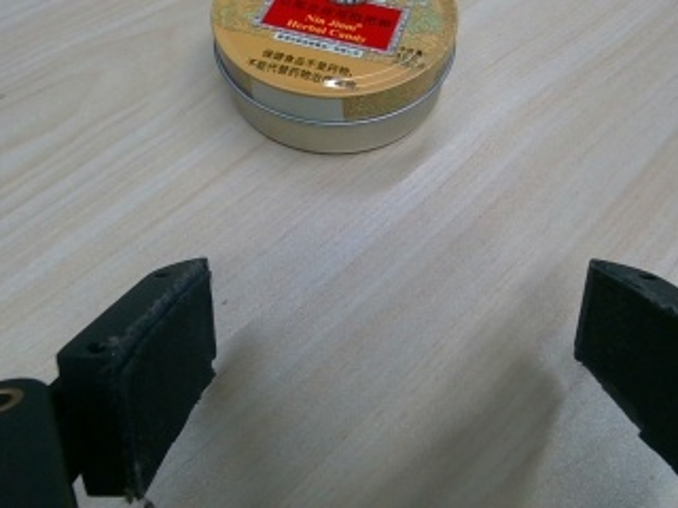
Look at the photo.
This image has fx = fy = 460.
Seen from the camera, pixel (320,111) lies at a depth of 12 centimeters.
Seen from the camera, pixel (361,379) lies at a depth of 11 centimeters.
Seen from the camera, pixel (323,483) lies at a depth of 10 centimeters.
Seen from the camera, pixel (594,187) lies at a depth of 13 centimeters.
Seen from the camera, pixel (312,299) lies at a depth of 12 centimeters.
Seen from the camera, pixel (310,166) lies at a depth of 13 centimeters.
